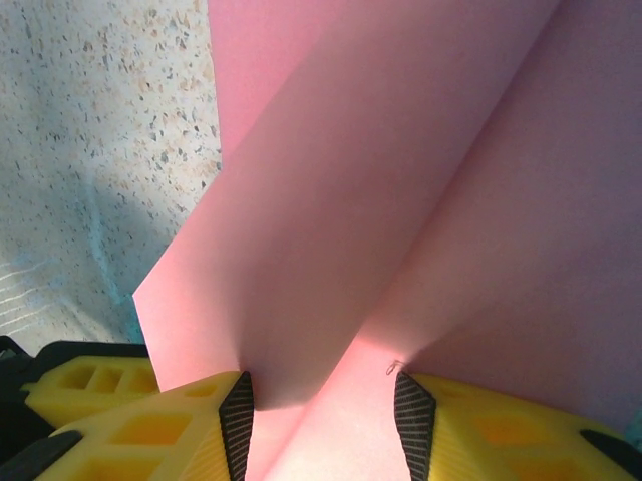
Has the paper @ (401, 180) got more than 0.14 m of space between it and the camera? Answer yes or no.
no
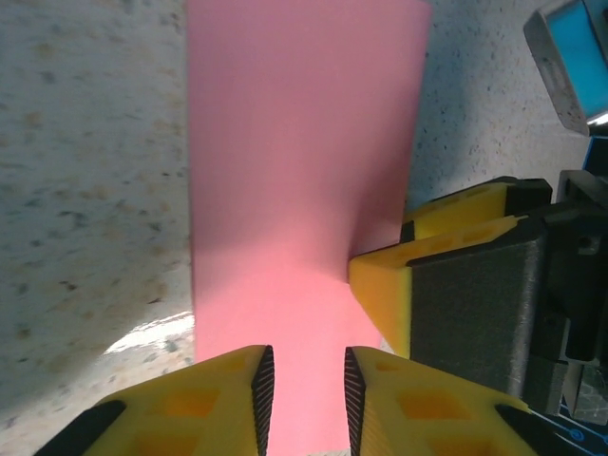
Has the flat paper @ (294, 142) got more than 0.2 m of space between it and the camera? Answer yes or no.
no
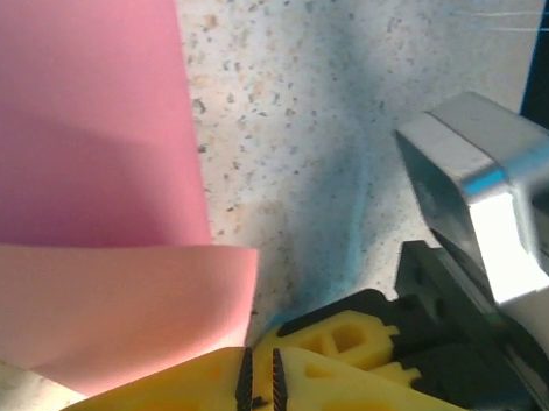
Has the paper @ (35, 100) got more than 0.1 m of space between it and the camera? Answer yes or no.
no
